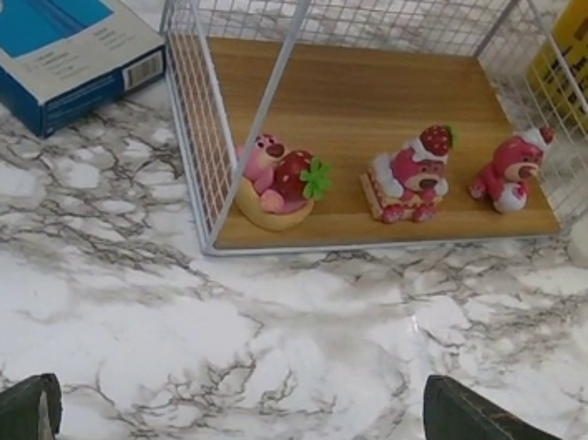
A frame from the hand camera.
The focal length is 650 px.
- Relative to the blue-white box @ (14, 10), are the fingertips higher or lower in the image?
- lower
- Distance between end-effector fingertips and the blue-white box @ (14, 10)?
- 40.1 centimetres
